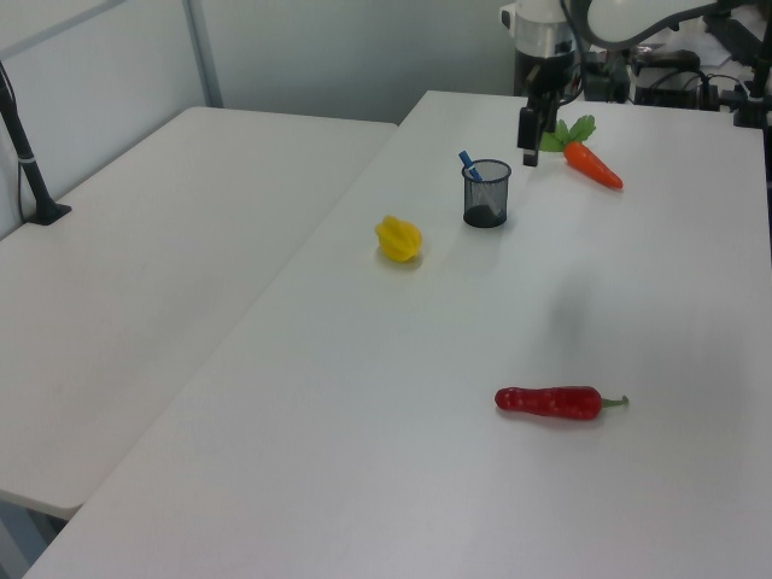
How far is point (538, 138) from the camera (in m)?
1.04
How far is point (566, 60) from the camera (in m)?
0.97
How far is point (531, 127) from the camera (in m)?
1.01
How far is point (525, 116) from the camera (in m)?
1.00
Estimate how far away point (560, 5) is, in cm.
91.0
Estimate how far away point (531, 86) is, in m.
1.00
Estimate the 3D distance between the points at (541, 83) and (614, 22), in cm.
18.8
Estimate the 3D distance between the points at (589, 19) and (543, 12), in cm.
11.0
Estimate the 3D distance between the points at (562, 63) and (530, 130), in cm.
9.6
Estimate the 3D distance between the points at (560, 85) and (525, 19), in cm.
10.7
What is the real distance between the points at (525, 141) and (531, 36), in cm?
14.5
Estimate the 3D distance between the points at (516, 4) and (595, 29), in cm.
15.7
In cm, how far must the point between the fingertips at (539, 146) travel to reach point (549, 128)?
4.4
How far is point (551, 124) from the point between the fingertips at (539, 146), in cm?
4.5
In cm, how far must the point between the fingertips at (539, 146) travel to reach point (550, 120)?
4.8
